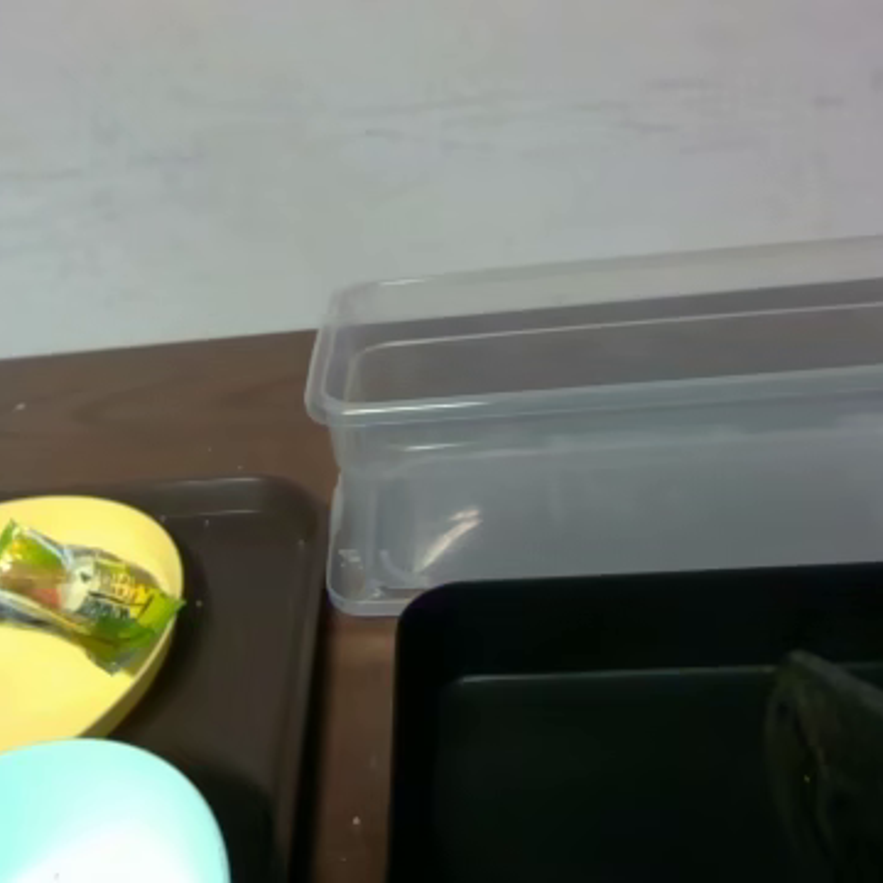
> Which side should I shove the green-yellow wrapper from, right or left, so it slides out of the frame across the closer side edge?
Right.
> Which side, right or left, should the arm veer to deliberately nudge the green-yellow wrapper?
Left.
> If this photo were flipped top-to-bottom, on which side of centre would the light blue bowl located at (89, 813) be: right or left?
Left.
